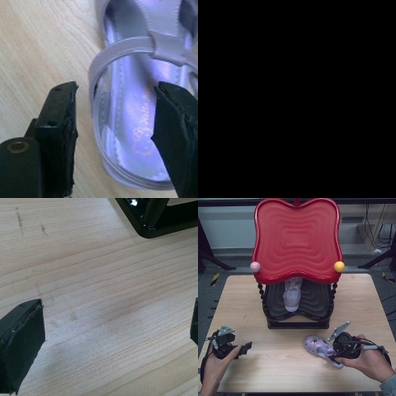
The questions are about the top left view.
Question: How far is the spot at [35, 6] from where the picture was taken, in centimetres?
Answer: 19.7

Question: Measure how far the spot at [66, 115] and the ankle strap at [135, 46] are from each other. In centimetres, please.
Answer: 6.2

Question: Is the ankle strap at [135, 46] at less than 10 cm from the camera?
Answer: no

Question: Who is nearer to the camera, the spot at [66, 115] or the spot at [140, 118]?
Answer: spot at [66, 115]

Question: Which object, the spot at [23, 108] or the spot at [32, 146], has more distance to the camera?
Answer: spot at [23, 108]

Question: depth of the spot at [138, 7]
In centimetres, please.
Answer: 14.5

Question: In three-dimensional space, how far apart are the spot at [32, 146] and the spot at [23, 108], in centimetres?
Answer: 12.9

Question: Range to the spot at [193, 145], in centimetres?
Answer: 7.3

